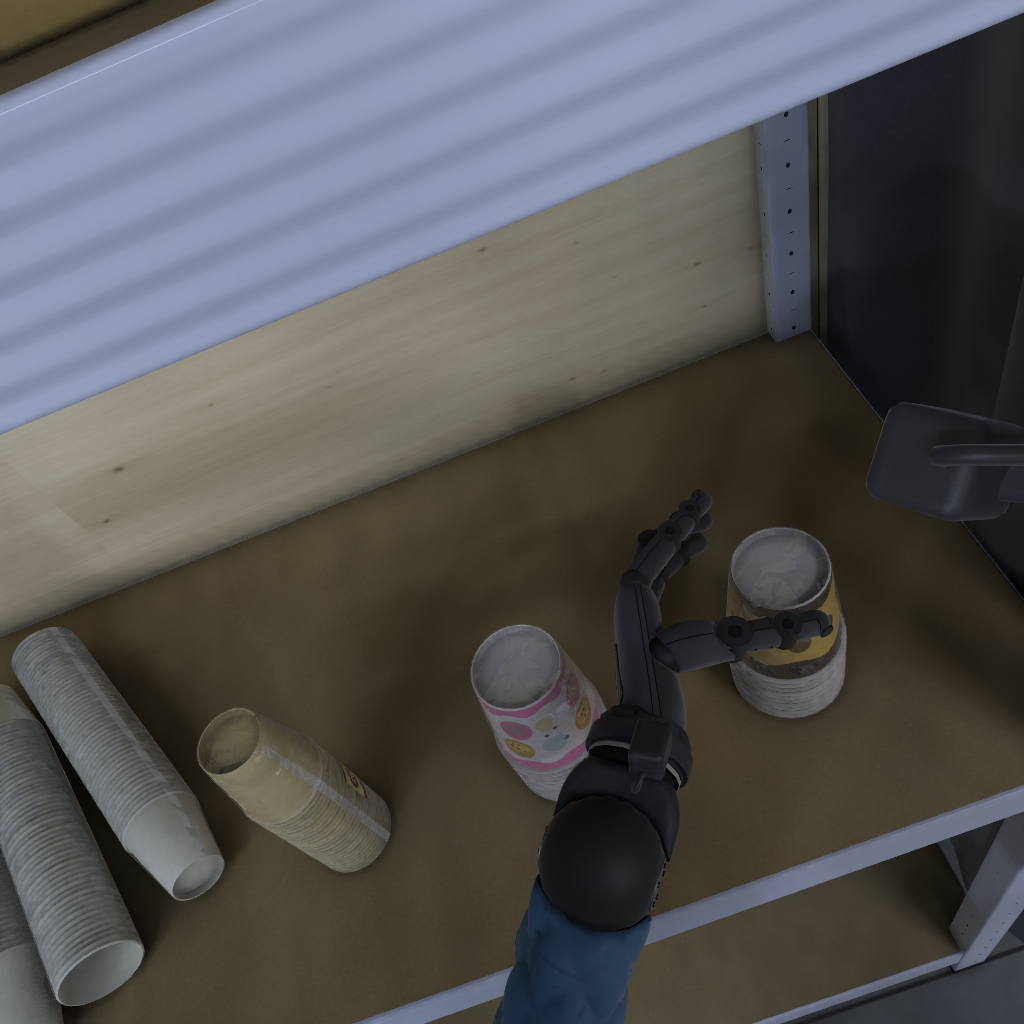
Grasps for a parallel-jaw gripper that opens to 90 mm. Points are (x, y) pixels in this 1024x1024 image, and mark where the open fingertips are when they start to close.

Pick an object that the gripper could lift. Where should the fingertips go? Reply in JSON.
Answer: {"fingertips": [[222, 809], [293, 716]]}

